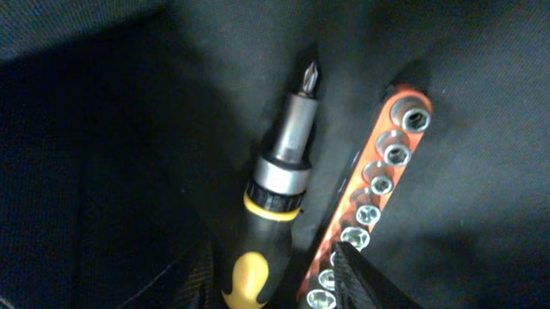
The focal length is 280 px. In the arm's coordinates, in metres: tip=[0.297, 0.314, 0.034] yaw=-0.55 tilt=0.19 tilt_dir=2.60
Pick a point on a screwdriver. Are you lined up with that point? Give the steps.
Screwdriver: at (275, 179)
Spot straight below the gripper: (280, 224)
Error right in the picture ≈ -0.003 m
Error up in the picture ≈ 0.020 m
Picture right, in the arm's axes = (cos(yaw), sin(yaw)) = (cos(-0.55), sin(-0.55)) = (0.853, -0.523)
Picture up, in the arm's axes = (-sin(yaw), cos(yaw)) = (0.523, 0.853)
Move = error right × picture right + error up × picture up = -0.003 × (0.853, -0.523) + 0.020 × (0.523, 0.853) = (0.008, 0.019) m
Goal = tip + move = (0.297, 0.314) + (0.008, 0.019) = (0.305, 0.333) m
Length of the move = √(0.008² + 0.019²) = 0.021 m
Lined up (within 0.02 m)? 0.021 ≥ 0.02, so no
